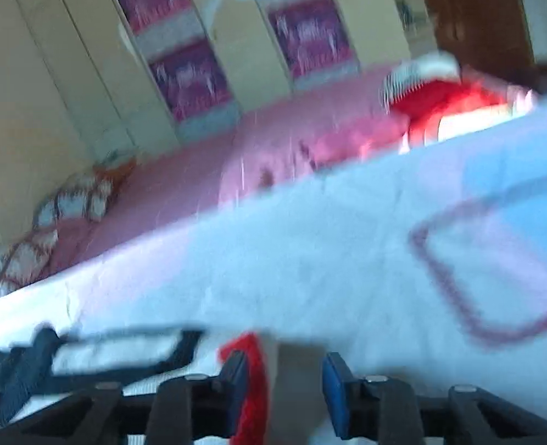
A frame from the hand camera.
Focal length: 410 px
Q: what is the distance from camera to the surface at (x=483, y=33) minus the distance to the surface at (x=447, y=159)
Roughly is fine.
A: 235cm.
Q: Camera distance of the surface at (x=37, y=185)? Roughly is fine.
A: 186cm.
Q: Work out which of the surface at (x=325, y=144) and the surface at (x=479, y=165) is closer to the camera.
A: The surface at (x=479, y=165).
Q: What depth does the camera see the surface at (x=482, y=380) at? Roughly is fine.
A: 14cm.
Q: So how far away from us is the surface at (x=67, y=44) in this picture? Roughly is fine.
A: 219cm.
Q: I need the actual distance from the surface at (x=447, y=159) to the surface at (x=325, y=144), not the on-screen one. Roughly is fine.
A: 82cm.
Q: Distance between the surface at (x=67, y=44) and the surface at (x=483, y=33) please
Roughly is fine.
A: 293cm.
